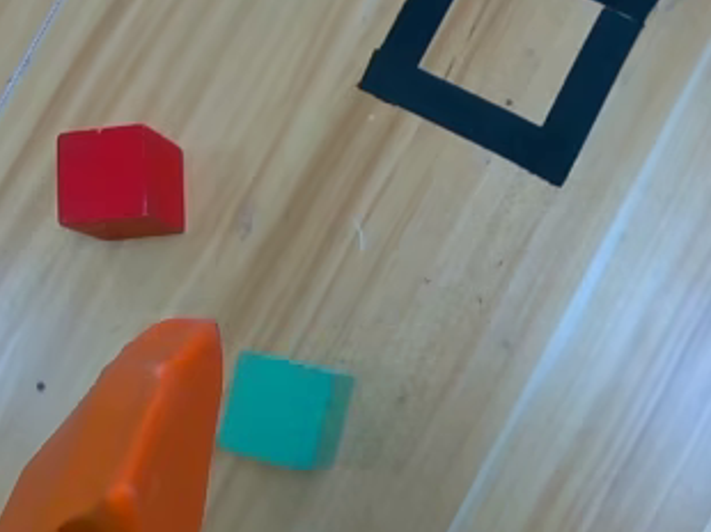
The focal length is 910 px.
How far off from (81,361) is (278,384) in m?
0.11

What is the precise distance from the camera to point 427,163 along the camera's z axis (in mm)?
402

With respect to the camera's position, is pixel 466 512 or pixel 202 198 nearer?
pixel 466 512

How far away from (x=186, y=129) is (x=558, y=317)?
7.52 inches

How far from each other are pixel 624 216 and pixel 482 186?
2.47 inches

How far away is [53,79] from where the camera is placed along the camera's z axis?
1.467 feet

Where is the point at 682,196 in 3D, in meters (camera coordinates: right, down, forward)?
(0.139, -0.030, 0.376)

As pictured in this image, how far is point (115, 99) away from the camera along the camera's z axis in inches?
17.27

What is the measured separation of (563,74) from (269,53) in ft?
0.44

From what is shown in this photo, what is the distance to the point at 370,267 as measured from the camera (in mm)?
400

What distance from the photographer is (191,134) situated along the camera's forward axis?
42.8 cm

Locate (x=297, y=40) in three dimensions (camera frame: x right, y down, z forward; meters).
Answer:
(-0.026, -0.104, 0.423)

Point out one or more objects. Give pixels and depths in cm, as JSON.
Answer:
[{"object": "green cube", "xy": [278, 411], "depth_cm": 35.8}, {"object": "red cube", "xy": [122, 180], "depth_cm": 38.7}]

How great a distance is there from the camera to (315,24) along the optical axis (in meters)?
0.42

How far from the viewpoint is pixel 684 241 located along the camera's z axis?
373mm

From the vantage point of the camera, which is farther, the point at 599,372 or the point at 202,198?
the point at 202,198

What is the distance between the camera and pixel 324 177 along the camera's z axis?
41.1 centimetres

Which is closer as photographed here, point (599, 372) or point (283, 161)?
point (599, 372)
